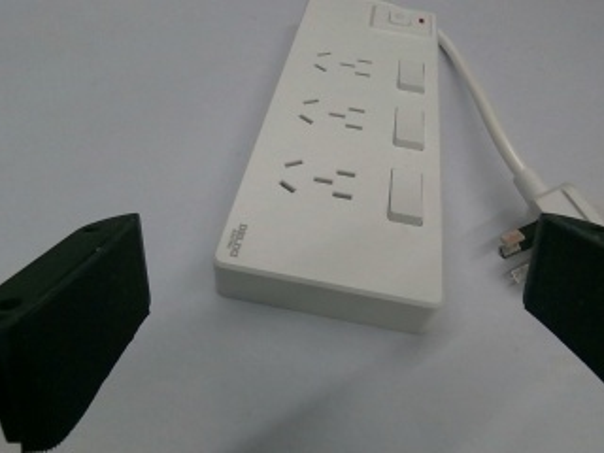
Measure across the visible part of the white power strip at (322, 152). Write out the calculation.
Real size ≈ 8.3 cm
Endpoints: (258, 140), (439, 176)
Size in the image = √((439 - 258)² + (176 - 140)²) = 185 px
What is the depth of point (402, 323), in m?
0.158
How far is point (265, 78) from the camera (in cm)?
25.4
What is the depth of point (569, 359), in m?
0.161
